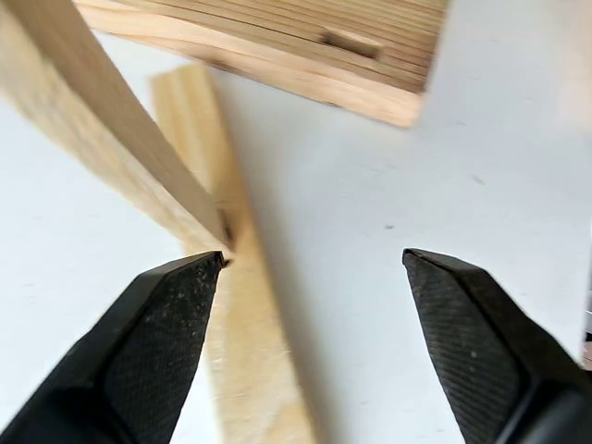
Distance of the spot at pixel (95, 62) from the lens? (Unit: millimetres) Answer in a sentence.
The distance between the lens and the spot at pixel (95, 62) is 70 millimetres.
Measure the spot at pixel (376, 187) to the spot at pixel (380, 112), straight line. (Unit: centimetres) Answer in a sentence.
The real-world distance between the spot at pixel (376, 187) and the spot at pixel (380, 112) is approximately 5 centimetres.
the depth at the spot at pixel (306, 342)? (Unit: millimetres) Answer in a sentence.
Measured from the camera, the spot at pixel (306, 342) is 135 millimetres away.
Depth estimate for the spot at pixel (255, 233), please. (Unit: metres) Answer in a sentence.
From where the picture was taken, the spot at pixel (255, 233) is about 0.15 metres away.
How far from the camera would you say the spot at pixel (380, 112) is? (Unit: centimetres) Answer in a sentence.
From where the picture was taken, the spot at pixel (380, 112) is about 17 centimetres away.
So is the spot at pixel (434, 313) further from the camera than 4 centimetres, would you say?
Yep
